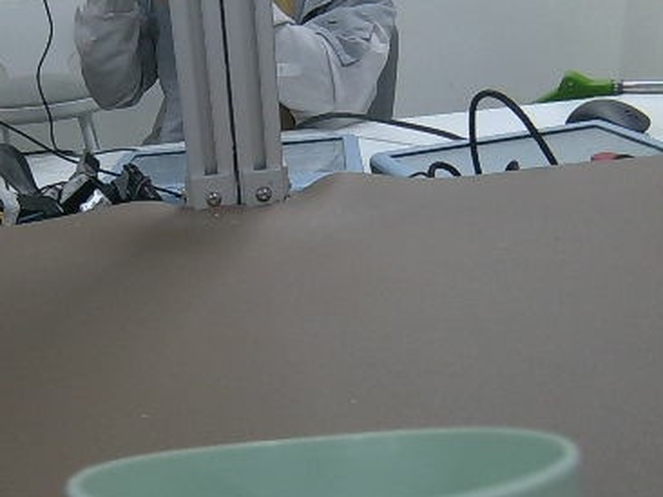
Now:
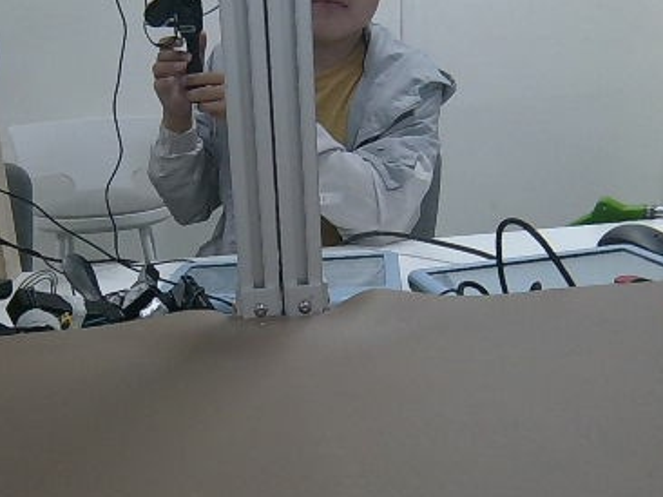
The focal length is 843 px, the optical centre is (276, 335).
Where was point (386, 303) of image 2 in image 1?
[353, 188]
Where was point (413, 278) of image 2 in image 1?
[376, 162]
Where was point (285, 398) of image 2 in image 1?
[247, 298]
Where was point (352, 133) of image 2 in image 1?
[299, 3]
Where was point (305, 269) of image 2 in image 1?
[262, 153]
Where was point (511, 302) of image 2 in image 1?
[489, 182]
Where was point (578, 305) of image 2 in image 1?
[563, 184]
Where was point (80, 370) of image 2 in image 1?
[11, 274]
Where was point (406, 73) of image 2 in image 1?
out of view
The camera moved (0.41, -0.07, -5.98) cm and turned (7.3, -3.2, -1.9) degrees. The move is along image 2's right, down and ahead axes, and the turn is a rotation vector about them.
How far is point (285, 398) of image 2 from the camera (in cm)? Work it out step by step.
In image 1: (247, 298)
Lens distortion: small
Corrected for the turn = (247, 298) rotated by (-7.3, 3.2, 1.9) degrees = (294, 405)
Parallax in x = 294 - 285 = 9 px, too small to triangulate
Depth ≈ 48.9 cm
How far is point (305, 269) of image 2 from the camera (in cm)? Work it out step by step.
In image 1: (262, 153)
Lens distortion: small
Corrected for the turn = (262, 153) rotated by (-7.3, 3.2, 1.9) degrees = (313, 263)
Parallax in x = 313 - 305 = 8 px, too small to triangulate
Depth ≈ 62.4 cm
